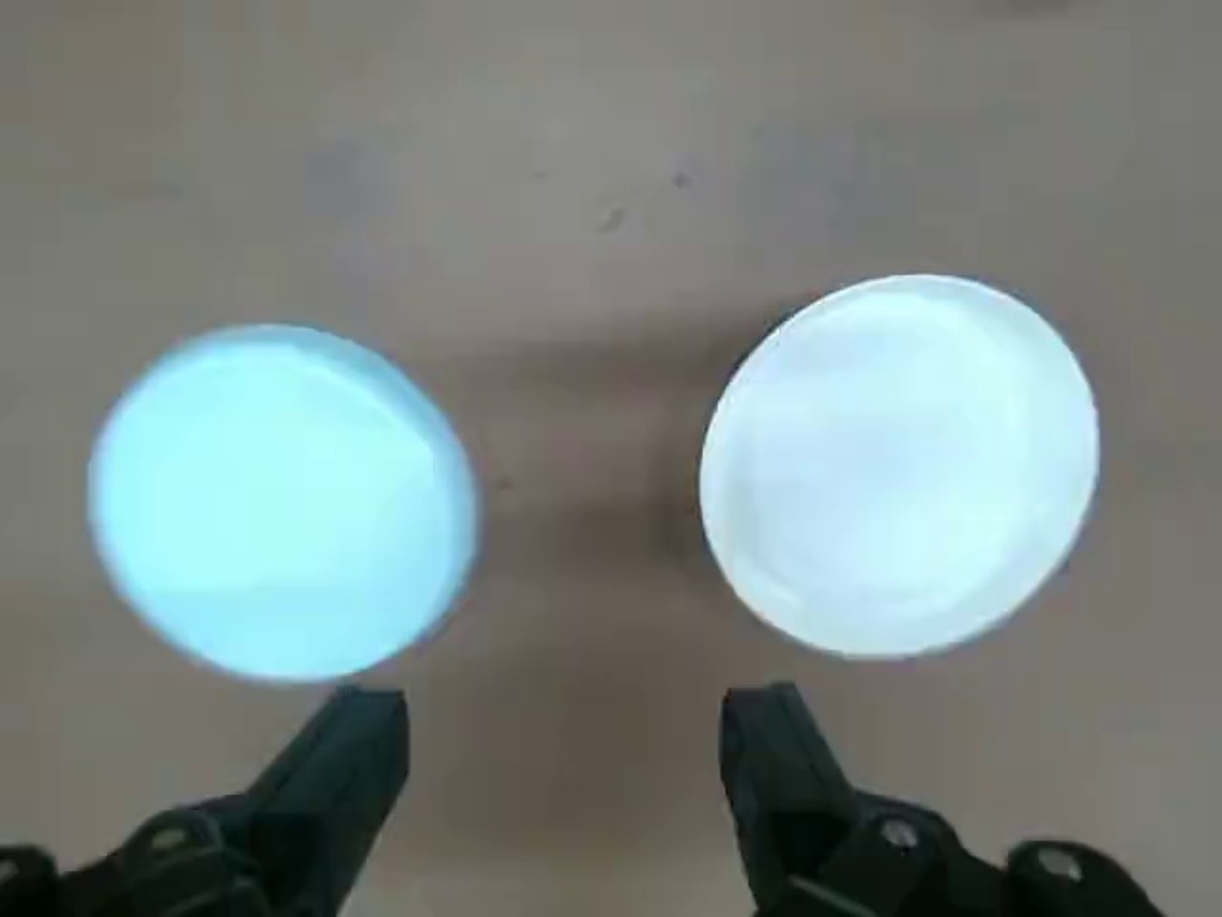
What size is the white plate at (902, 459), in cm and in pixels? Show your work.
Actual span ≈ 18.8 cm
Edge pixels: (754, 611), (1043, 322)
Apparent span = √((1043 - 754)² + (611 - 322)²) = 409 px
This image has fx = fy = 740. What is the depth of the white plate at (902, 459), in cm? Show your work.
Distance = focal length · actual span / apparent span = 740 · 18.8 / 409 = 34.0 cm
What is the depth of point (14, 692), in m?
0.40
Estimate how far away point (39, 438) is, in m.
0.36
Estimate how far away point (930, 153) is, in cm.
32.4
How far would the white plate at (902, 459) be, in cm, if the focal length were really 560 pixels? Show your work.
Distance = focal length · actual span / apparent span = 560 · 18.8 / 409 = 25.7 cm
